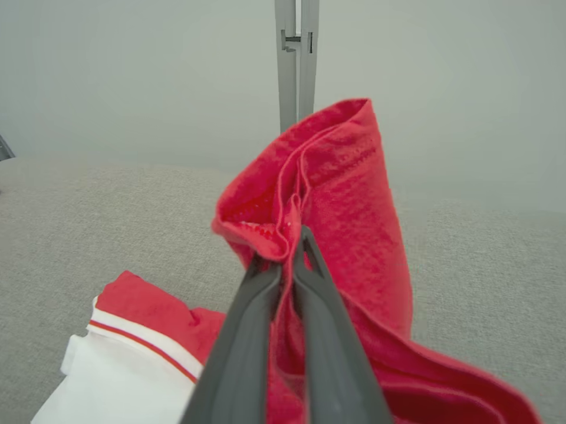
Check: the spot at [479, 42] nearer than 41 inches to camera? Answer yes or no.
yes
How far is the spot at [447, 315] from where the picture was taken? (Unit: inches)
Depth: 10.3 inches.
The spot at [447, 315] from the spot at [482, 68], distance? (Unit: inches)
18.6 inches or so.
